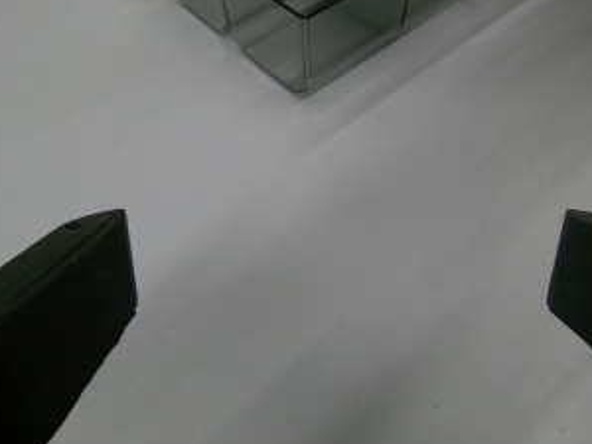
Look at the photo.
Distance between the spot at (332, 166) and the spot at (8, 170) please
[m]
Estimated: 0.14 meters.
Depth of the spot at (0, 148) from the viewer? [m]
0.20 meters from the camera.
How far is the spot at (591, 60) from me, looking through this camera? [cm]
Depth: 20 centimeters.
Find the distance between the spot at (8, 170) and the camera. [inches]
I'd estimate 7 inches.
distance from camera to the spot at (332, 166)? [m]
Its depth is about 0.18 meters.
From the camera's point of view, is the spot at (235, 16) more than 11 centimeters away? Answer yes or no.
yes
